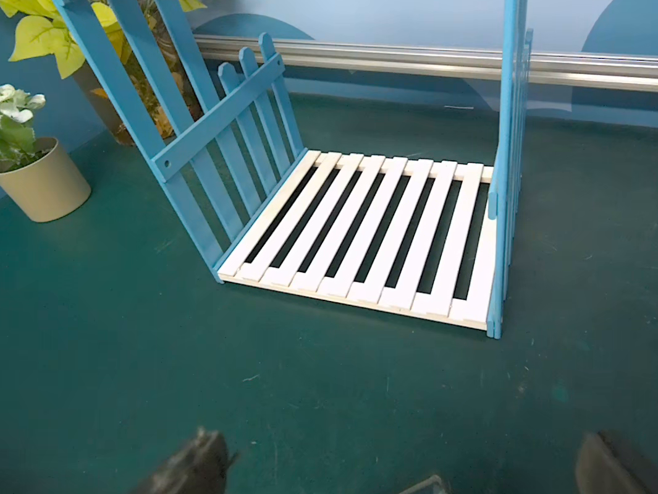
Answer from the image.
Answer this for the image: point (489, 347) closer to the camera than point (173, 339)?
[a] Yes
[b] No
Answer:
[a] Yes
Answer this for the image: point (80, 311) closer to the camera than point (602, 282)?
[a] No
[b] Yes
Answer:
[a] No
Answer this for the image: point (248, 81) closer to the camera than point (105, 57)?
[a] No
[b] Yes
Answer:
[a] No
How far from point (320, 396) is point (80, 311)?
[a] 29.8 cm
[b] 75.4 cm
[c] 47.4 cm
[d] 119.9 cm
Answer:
[a] 29.8 cm
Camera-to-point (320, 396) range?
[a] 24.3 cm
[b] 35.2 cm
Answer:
[b] 35.2 cm
